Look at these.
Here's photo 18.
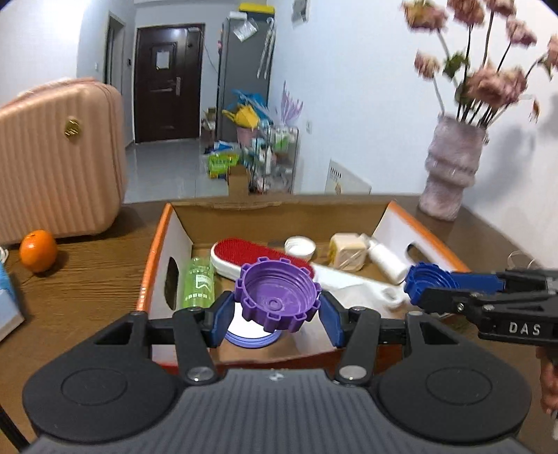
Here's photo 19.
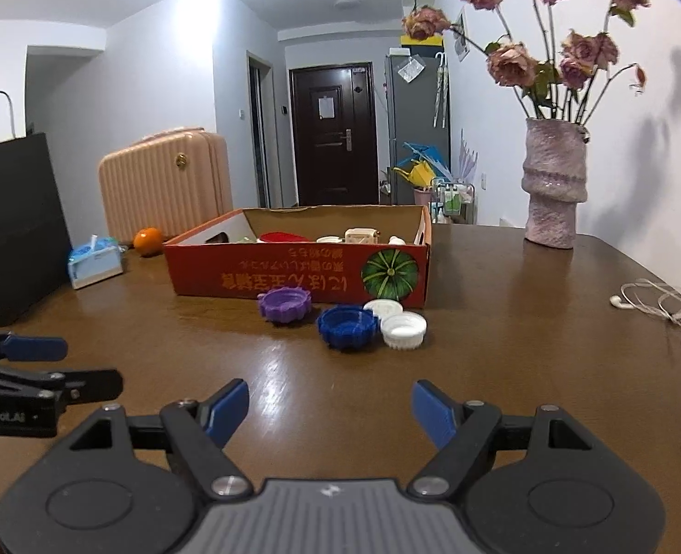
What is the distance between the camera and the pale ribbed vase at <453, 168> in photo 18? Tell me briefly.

45.7 cm.

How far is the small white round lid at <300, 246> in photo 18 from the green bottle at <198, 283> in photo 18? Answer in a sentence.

The distance is about 15.0 cm.

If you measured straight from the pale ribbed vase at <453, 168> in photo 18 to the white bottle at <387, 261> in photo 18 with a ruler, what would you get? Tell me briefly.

Around 32.3 cm, point to point.

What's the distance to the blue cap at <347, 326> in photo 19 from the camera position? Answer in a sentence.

It's about 30.9 cm away.

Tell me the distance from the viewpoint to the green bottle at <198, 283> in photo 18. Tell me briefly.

Depth: 24.7 cm.

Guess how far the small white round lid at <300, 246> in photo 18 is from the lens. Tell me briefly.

Roughly 34.6 cm from the viewpoint.

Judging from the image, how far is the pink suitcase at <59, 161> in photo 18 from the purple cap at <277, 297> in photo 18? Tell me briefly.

Best guess: 34.2 cm.

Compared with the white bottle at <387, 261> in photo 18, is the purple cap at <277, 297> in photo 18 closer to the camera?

Yep

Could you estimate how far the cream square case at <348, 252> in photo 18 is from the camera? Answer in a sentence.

It's about 31.7 cm away.

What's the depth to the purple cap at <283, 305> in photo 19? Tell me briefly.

Approximately 34.1 cm.

